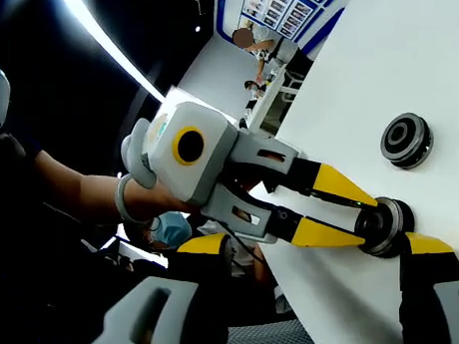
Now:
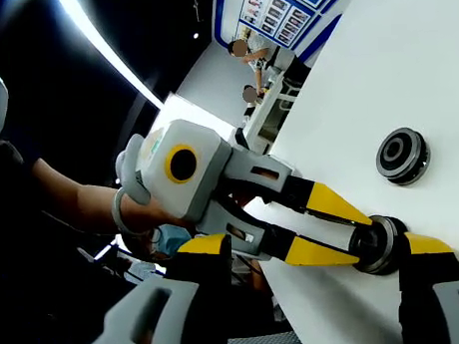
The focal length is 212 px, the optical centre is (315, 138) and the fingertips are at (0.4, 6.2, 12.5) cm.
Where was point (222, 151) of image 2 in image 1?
[228, 134]
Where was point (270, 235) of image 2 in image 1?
[277, 217]
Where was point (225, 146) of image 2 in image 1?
[231, 129]
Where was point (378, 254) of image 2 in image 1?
[384, 235]
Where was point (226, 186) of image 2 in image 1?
[232, 170]
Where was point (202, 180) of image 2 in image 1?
[208, 163]
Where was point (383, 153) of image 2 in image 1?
[387, 136]
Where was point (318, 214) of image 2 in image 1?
[324, 196]
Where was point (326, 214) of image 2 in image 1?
[333, 195]
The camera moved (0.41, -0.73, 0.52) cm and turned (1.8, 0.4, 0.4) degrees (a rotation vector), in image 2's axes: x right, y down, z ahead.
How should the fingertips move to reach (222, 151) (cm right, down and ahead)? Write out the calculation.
Same point in image 1: (228, 134)
Lens distortion: small
Corrected for the turn = (228, 134) rotated by (-1.8, -0.4, -0.4) degrees = (226, 141)
Shift in y = 141 - 151 = -10 px
Pixels from centre = 141 - 138 = 3 px
Depth = (focal length * move down - pixels from centre * move ahead) / shift = (212 * (-0.73) - 3 * 0.52) / (-10) = (-154.76 - 1.56) / (-10) = -156.32 / (-10) = 15.6 cm
Right of the camera ~ -7.4 cm
Down from the camera ~ 1.0 cm
From the fingertips = (right, down, depth) - fingertips = (-7.4, 1.0, 15.6) - (0.4, 6.2, 12.5) = (-7.8, -5.2, 3.1) cm
Between the fingers? no
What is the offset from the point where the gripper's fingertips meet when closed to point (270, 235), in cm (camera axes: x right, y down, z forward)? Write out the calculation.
Same point in image 1: (277, 217)
Lens distortion: too large to triangulate
Depth ~ 13.2 cm
Right of the camera ~ -3.0 cm
Down from the camera ~ 6.7 cm
From the fingertips = (right, down, depth) - fingertips = (-3.0, 6.7, 13.2) - (0.4, 6.2, 12.5) = (-3.4, 0.5, 0.7) cm
Between the fingers? maybe
